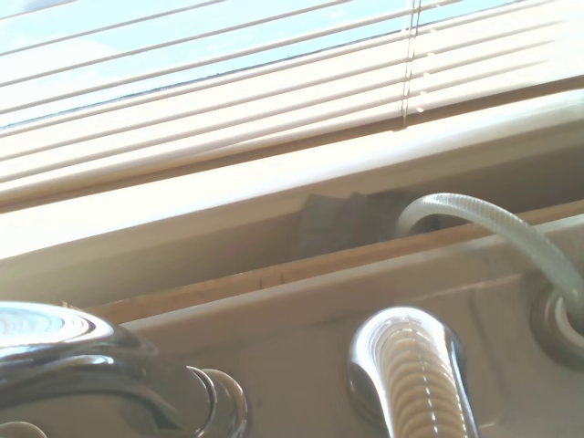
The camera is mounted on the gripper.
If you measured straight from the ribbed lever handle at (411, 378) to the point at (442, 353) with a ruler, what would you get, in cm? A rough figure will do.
2 cm.
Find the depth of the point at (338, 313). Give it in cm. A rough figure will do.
30 cm.
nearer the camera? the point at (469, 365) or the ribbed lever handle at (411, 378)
The ribbed lever handle at (411, 378).
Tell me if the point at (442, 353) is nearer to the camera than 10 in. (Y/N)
Y.
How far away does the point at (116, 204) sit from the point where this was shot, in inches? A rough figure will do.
16 in.
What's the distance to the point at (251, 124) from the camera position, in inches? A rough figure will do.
15 in.
